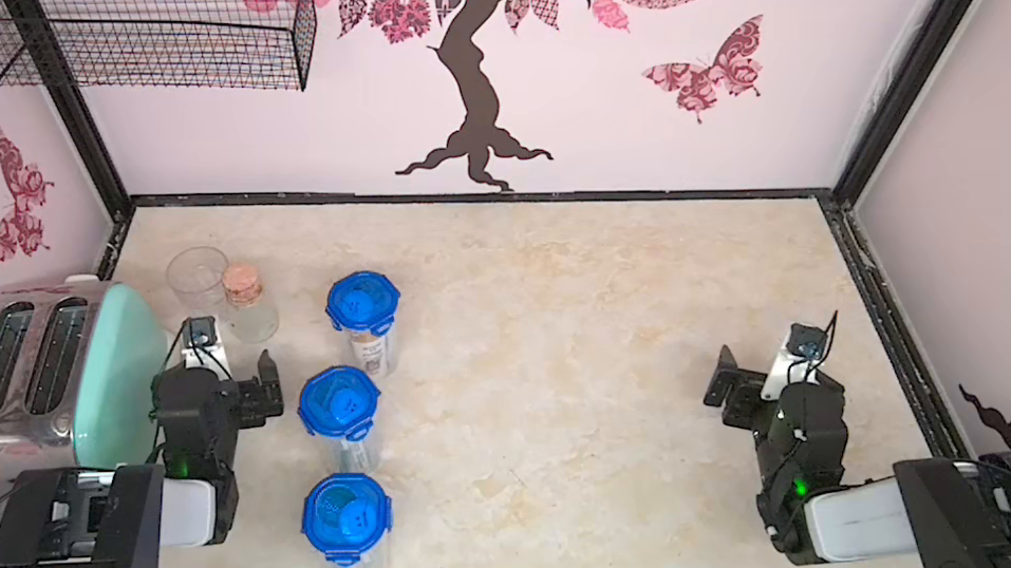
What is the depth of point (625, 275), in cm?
114.5
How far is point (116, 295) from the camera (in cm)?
89.5
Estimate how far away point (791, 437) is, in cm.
73.3
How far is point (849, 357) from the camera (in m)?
1.049
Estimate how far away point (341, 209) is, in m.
1.236
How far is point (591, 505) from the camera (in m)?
0.917
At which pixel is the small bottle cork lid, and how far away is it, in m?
(243, 284), 0.991 m
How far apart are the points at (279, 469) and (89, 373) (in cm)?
25.6
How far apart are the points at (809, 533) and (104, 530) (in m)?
0.590
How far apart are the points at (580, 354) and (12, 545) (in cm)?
73.6
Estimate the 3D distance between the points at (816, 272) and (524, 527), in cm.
60.3
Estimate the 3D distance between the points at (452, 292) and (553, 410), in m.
0.230
